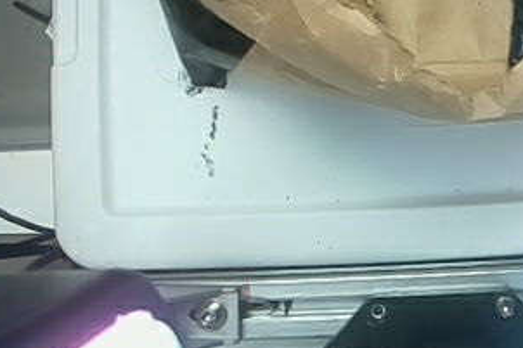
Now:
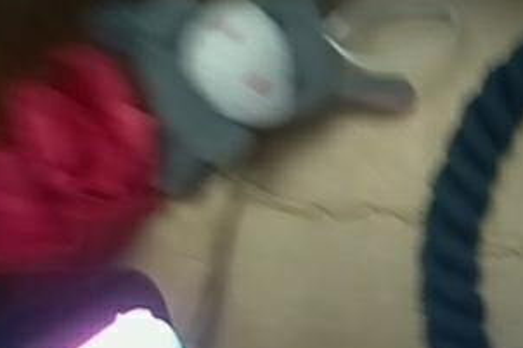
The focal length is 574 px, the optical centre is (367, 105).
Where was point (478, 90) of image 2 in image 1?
out of view
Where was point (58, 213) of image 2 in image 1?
out of view
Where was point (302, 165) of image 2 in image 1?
out of view
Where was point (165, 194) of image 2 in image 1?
out of view
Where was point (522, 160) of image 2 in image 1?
out of view
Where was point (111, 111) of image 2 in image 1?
out of view
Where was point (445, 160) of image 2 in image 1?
out of view
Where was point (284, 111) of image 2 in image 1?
out of view
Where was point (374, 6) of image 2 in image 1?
out of view
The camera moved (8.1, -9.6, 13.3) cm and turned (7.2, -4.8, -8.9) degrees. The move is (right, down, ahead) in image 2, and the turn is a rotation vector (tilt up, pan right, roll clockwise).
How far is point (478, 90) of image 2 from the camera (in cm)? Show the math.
In image 1: out of view, so can't triangulate
Estimated depth ≈ 17.0 cm
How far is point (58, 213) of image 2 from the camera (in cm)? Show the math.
In image 1: out of view, so can't triangulate
Estimated depth ≈ 14.1 cm
